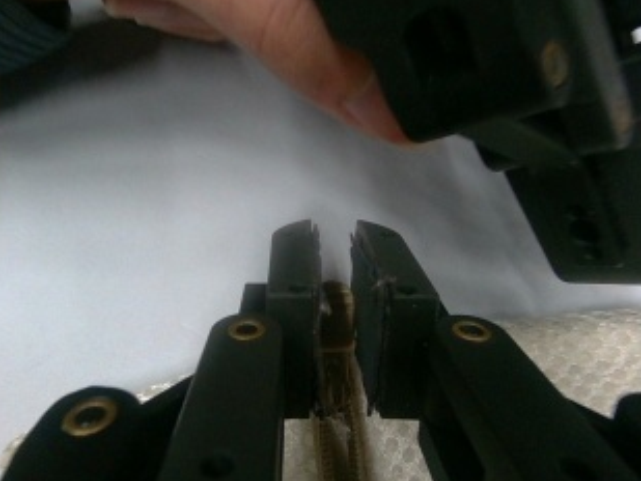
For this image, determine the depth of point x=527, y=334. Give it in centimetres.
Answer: 11.7 centimetres
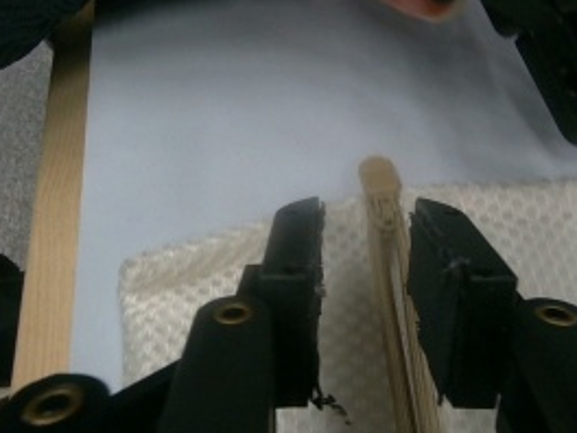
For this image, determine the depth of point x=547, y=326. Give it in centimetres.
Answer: 6.3 centimetres
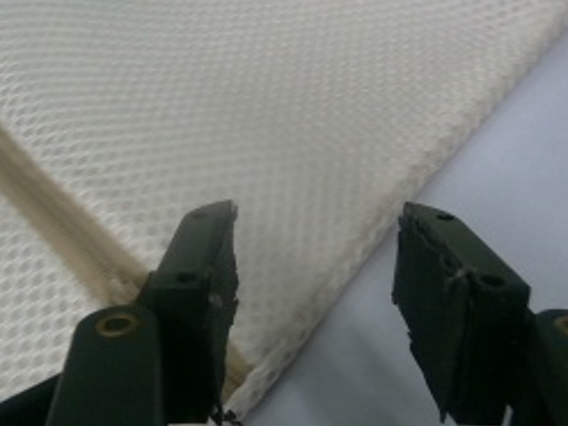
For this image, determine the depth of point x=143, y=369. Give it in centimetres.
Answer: 6.0 centimetres
